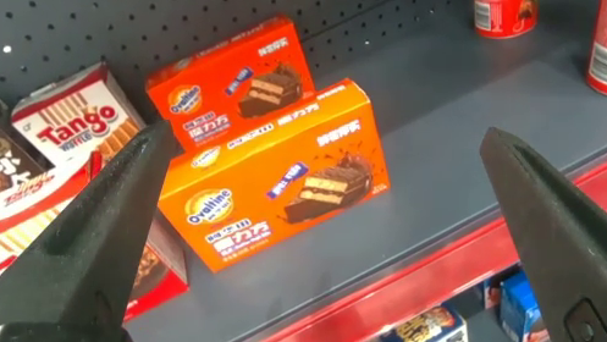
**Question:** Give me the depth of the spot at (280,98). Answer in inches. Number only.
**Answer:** 19.1

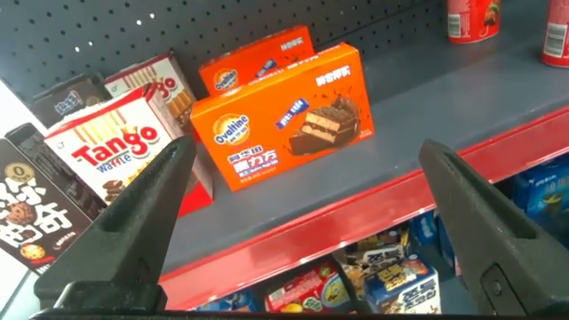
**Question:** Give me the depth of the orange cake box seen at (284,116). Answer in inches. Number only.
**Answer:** 11.6

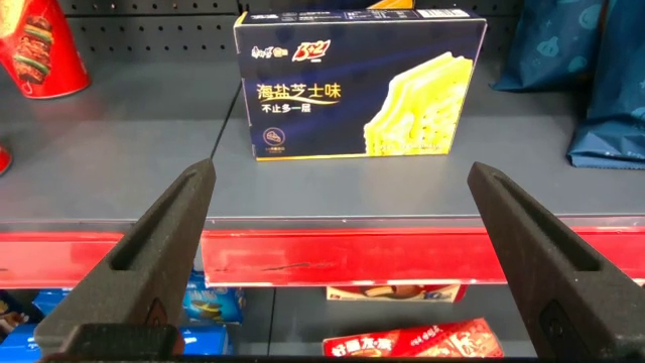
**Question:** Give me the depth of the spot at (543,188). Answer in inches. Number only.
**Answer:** 9.7

